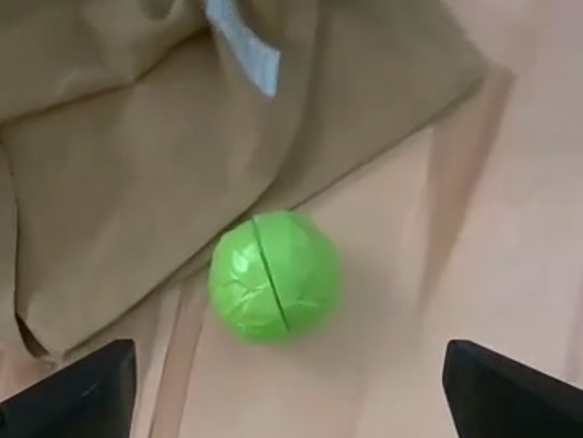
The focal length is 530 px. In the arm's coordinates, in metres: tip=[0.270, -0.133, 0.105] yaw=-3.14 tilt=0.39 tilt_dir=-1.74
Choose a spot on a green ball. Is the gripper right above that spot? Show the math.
Green ball: pixel (274, 281)
Spot straight below the gripper: (264, 334)
Offset right in the image ≈ 0.003 m
Offset up in the image ≈ 0.020 m
Image right, in the arm's axes = (cos(yaw), sin(yaw)) = (cos(-3.14), sin(-3.14)) = (-1.000, -0.002)
Image up, in the arm's axes = (-sin(yaw), cos(yaw)) = (0.002, -1.000)
Move = offset right × image right + offset up × image up = 0.003 × (-1.000, -0.002) + 0.020 × (0.002, -1.000) = (-0.003, -0.020) m
Goal = tip + move = (0.270, -0.133) + (-0.003, -0.020) = (0.267, -0.153) m
Distance to move = √((-0.003)² + (-0.020)²) = 0.02022 m
Lined up (within 0.02 m)? 0.02022 ≥ 0.02, so no
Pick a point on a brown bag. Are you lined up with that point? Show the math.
Brown bag: pixel (9, 133)
Spot straight below the gripper: (264, 334)
Offset right in the image ≈ -0.104 m
Offset up in the image ≈ 0.082 m
Image right, in the arm's axes = (cos(yaw), sin(yaw)) = (cos(-3.14), sin(-3.14)) = (-1.000, -0.002)
Image up, in the arm's axes = (-sin(yaw), cos(yaw)) = (0.002, -1.000)
Move = offset right × image right + offset up × image up = -0.104 × (-1.000, -0.002) + 0.082 × (0.002, -1.000) = (0.104, -0.082) m
Goal = tip + move = (0.270, -0.133) + (0.104, -0.082) = (0.374, -0.215) m
Distance to move = √(0.104² + (-0.082)²) = 0.132 m
Lined up (within 0.02 m)? 0.132 ≥ 0.02, so no
